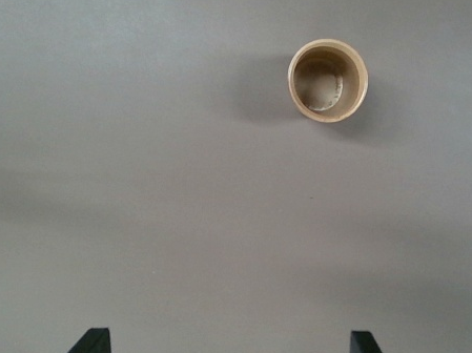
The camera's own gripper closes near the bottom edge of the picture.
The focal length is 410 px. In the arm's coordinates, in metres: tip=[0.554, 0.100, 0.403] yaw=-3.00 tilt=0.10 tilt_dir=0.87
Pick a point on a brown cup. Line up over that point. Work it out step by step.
Brown cup: pixel (327, 69)
Spot straight below the gripper: (272, 181)
Gap right in the image ≈ 0.072 m
Gap up in the image ≈ 0.144 m
Image right, in the arm's axes = (cos(yaw), sin(yaw)) = (cos(-3.00), sin(-3.00)) = (-0.990, -0.141)
Image up, in the arm's axes = (-sin(yaw), cos(yaw)) = (0.141, -0.990)
Move = gap right × image right + gap up × image up = 0.072 × (-0.990, -0.141) + 0.144 × (0.141, -0.990) = (-0.051, -0.153) m
Goal = tip + move = (0.554, 0.100) + (-0.051, -0.153) = (0.503, -0.053) m
Distance to move = √((-0.051)² + (-0.153)²) = 0.161 m
Lined up before the move (within 0.02 m)? 0.161 ≥ 0.02, so no
